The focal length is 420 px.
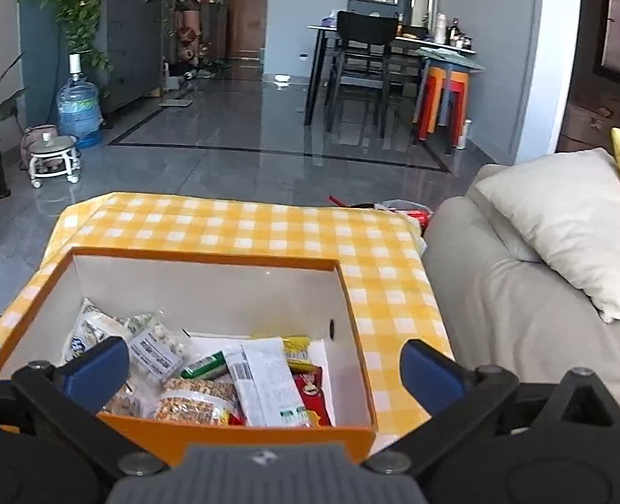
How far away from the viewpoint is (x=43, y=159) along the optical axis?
175.3 centimetres

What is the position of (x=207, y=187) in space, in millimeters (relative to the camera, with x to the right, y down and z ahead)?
(-473, -300, 1911)

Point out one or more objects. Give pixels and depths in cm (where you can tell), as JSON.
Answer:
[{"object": "white cushion", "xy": [571, 228], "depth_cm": 65.8}, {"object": "yellow checked cloth", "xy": [250, 228], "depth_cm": 72.5}, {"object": "grey sofa", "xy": [526, 313], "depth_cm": 63.7}, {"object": "orange box", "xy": [346, 307], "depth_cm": 39.3}, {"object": "water bottle", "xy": [78, 107]}]

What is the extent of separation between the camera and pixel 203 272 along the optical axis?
438mm

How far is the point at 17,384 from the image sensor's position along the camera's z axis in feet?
0.229

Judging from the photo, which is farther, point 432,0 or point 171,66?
point 171,66

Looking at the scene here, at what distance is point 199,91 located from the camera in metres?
3.938

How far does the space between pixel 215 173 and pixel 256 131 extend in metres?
0.847

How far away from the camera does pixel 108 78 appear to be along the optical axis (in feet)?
8.053

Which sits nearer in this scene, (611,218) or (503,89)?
(611,218)

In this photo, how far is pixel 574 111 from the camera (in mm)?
2778

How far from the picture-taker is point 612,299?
56.8 centimetres

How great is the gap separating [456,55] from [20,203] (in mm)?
2798

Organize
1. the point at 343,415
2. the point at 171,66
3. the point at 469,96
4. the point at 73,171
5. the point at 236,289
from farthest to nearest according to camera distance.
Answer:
the point at 171,66 > the point at 469,96 > the point at 73,171 > the point at 236,289 > the point at 343,415

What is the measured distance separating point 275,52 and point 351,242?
450.0 cm

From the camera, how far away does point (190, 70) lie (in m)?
4.408

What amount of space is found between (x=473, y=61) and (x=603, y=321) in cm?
250.0

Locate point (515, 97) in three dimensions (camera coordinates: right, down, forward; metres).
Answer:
(1.253, -0.907, 2.204)
